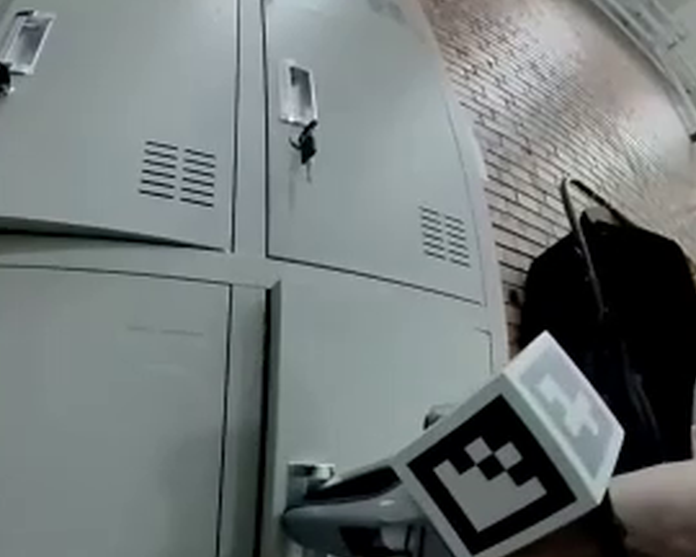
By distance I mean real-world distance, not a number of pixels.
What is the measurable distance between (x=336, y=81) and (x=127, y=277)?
1.195 feet

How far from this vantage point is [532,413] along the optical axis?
0.149 metres

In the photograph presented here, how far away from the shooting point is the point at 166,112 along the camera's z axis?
36.6cm

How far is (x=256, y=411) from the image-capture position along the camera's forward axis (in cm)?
29.5

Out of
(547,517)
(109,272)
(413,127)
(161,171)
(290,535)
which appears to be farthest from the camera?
(413,127)

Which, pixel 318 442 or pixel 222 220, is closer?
pixel 318 442

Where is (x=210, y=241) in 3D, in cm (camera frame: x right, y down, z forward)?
(-11.5, -3.7, 33.5)

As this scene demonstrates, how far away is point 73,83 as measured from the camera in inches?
12.78

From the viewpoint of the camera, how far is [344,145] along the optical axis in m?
0.464

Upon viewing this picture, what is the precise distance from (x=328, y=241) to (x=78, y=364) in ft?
0.837

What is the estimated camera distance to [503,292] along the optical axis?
1.158 metres

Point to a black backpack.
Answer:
[622,339]

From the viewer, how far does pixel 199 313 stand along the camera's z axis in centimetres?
30.4

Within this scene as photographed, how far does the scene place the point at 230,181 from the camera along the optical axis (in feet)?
1.217

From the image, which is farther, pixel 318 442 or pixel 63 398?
pixel 318 442

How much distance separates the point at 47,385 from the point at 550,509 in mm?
311

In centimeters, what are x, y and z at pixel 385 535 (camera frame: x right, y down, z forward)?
(3.0, 13.7, 19.4)

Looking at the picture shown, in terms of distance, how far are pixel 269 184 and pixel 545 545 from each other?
0.355 metres
